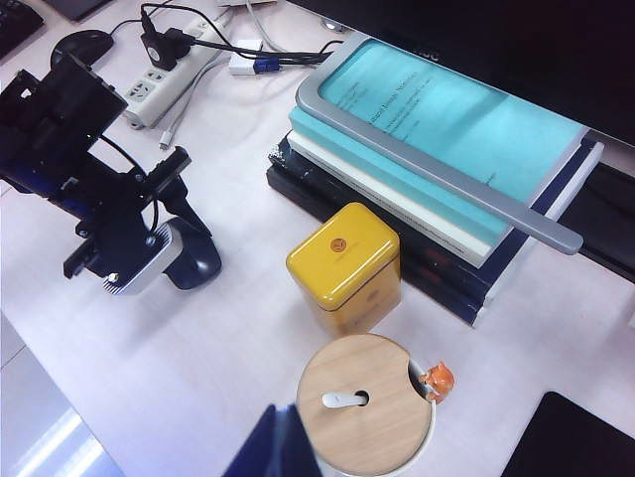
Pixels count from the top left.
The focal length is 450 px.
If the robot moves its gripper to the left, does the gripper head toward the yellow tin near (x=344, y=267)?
nope
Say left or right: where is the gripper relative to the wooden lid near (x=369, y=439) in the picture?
left
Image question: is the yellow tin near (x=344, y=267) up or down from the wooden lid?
up
